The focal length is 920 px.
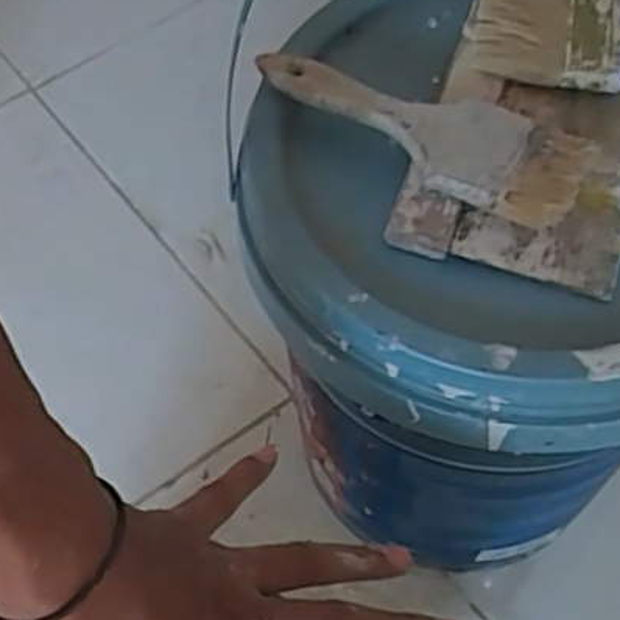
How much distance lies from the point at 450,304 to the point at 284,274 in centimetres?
8.9

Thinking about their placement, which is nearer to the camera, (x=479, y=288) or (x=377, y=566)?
(x=377, y=566)

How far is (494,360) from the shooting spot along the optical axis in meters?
0.44

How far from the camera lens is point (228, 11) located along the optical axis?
1066 mm

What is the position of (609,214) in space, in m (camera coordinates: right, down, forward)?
(0.158, -0.050, 0.497)

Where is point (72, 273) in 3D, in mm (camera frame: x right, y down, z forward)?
(-253, -38, 974)

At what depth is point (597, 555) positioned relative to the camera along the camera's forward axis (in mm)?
773

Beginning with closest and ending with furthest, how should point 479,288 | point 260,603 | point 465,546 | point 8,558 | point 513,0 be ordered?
point 8,558 → point 260,603 → point 479,288 → point 513,0 → point 465,546

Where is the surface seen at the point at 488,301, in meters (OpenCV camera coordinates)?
(0.089, -0.004, 0.465)

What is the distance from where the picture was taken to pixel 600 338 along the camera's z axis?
0.45 meters

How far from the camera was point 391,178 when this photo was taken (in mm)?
502

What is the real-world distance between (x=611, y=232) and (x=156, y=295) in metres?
0.56

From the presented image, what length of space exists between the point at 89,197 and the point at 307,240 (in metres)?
0.58

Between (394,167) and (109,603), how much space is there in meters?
0.29

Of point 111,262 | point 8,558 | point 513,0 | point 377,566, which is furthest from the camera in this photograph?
point 111,262

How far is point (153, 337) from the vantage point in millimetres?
934

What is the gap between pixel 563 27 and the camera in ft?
1.78

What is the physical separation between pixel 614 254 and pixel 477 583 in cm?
37.1

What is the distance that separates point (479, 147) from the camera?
475mm

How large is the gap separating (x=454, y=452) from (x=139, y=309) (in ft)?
1.61

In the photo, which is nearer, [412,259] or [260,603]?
[260,603]

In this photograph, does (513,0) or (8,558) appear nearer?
(8,558)

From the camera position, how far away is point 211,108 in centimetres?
109.3
